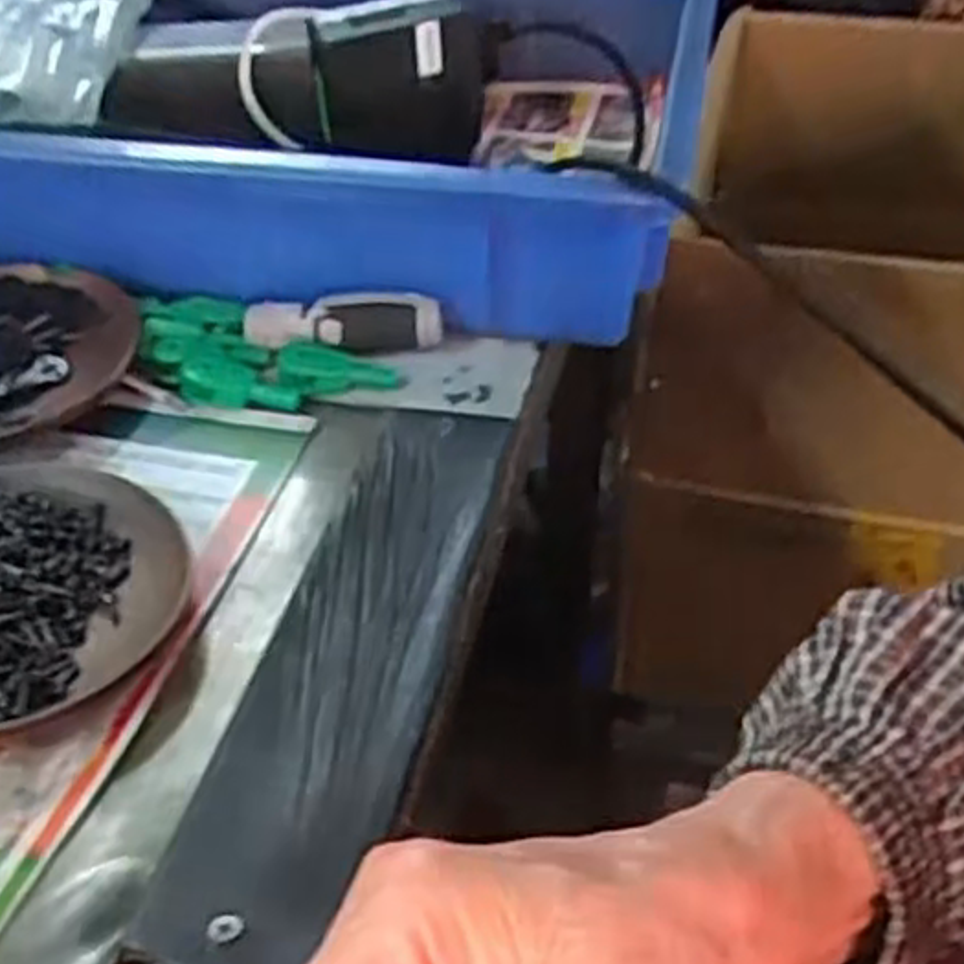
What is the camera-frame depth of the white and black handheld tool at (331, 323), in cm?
49.7
